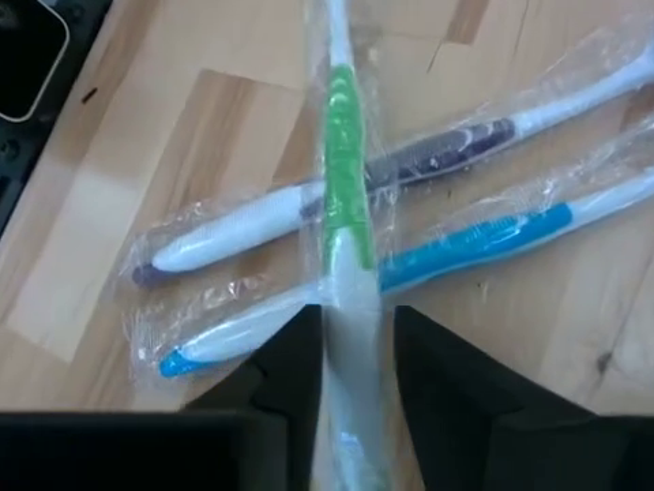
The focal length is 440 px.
So how far away from us is pixel <409, 79> in this picture in centimetres? Format: JSON
Answer:
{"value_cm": 13.3}
Pixel <22, 172> is how far from the camera in centimetres? Format: JSON
Answer:
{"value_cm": 16.5}
What's the depth to pixel <420, 190> in centimetres? Format: JSON
Answer:
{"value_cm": 12.4}
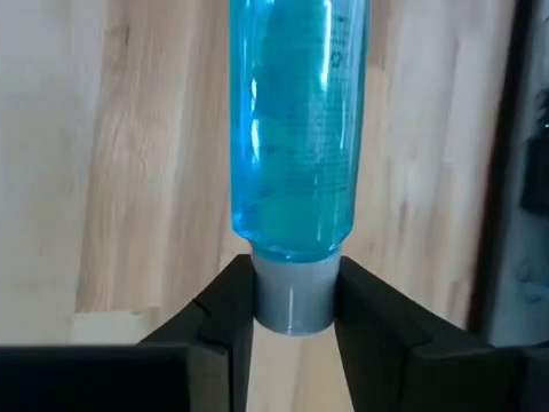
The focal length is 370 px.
So how far away from us is pixel <329, 71> in this picture in centimetres? Format: JSON
Answer:
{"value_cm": 7.5}
Pixel <93, 207> is how far from the camera in centimetres? Format: JSON
Answer:
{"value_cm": 17.8}
What's the depth to pixel <452, 65> in centimetres? Format: JSON
Answer:
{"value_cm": 35.4}
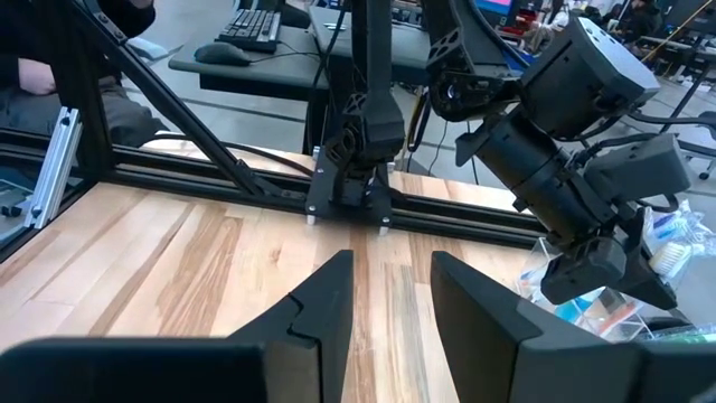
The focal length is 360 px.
So how far away from us is pixel <370, 93> in this picture in centimetres? Format: JSON
Answer:
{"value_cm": 44.5}
Pixel <675, 61> is how far from the camera in centimetres? Format: JSON
Answer:
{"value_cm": 382.3}
What's the depth to pixel <388, 158> in centimetres? Format: JSON
Answer:
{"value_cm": 48.9}
